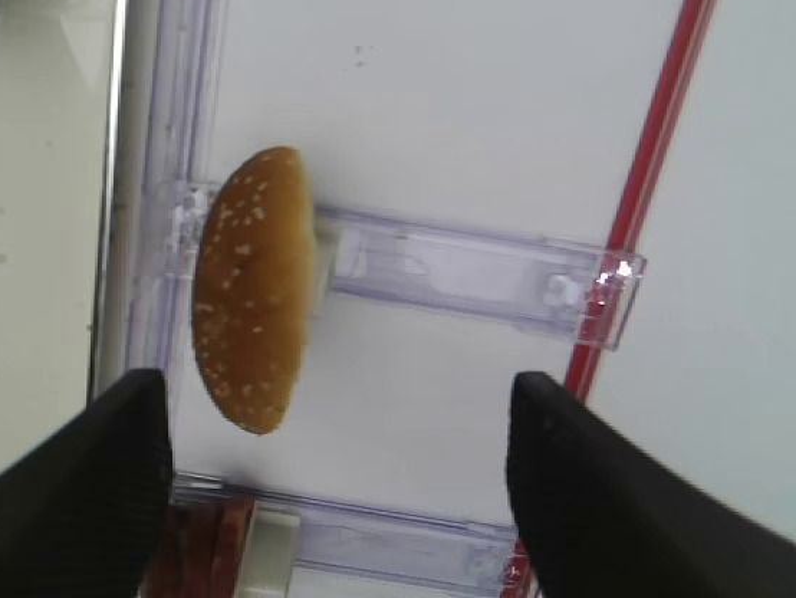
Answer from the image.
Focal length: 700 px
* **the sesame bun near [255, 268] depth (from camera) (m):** 0.187
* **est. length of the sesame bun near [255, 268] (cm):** 8.3
